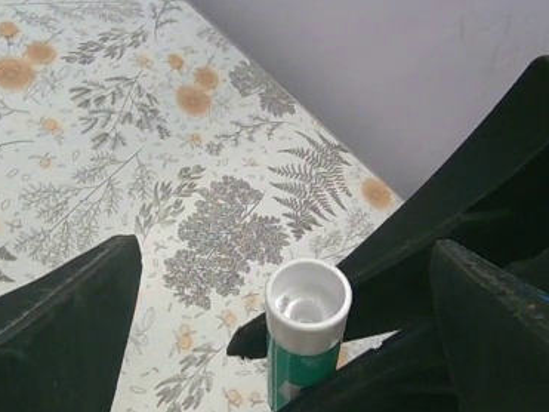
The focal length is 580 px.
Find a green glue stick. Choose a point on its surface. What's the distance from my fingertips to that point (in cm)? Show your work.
Where the fingertips would meet: at (283, 252), depth ≈ 14.9 cm
Green glue stick: at (308, 295), depth ≈ 13.6 cm
Forward = object depth - fingertip depth = 13.6 - 14.9 = -1.3 cm
Right of the fingertips ≈ 0.6 cm
Down from the fingertips ≈ 0.9 cm
Total distance = √(forward² + right² + down²) = √((-1.3)² + 0.6² + 0.9²) = 1.7 cm
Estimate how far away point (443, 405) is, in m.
0.161
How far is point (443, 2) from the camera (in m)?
0.588
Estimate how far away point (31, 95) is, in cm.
54.8
